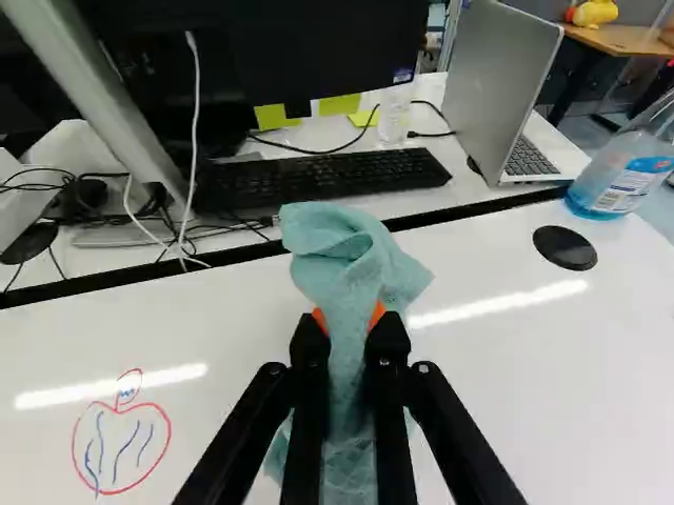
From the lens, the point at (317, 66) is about 14 inches away.
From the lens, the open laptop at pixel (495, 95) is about 16 inches away.
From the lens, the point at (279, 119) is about 17 inches away.
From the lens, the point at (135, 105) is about 11 inches away.
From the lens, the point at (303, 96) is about 15 inches away.
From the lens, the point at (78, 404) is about 10 inches away.
